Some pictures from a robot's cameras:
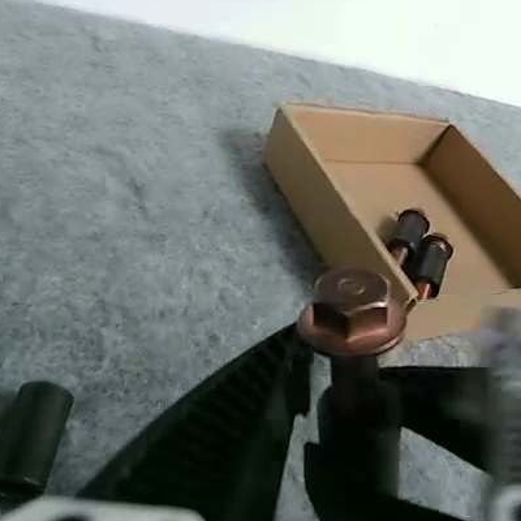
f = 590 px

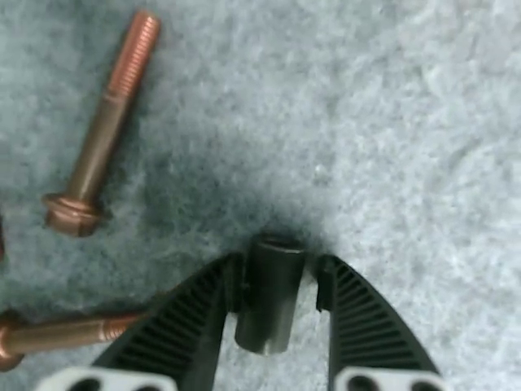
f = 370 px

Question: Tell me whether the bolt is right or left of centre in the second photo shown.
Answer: Left.

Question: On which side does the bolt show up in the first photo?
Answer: Right.

